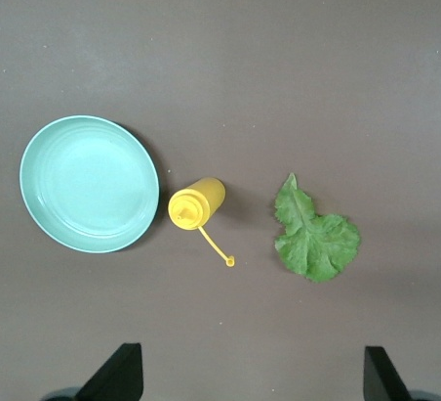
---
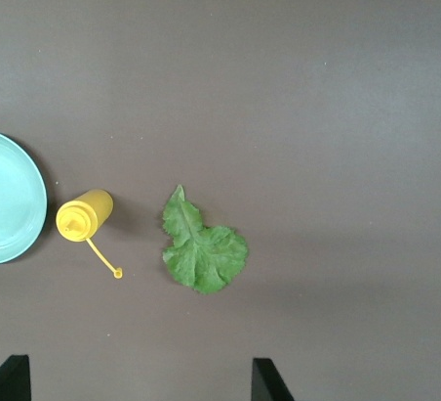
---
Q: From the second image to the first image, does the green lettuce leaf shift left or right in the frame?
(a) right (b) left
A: (a) right
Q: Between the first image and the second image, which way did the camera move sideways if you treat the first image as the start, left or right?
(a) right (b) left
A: (a) right
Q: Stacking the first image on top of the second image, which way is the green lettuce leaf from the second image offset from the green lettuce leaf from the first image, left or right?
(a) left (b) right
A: (a) left
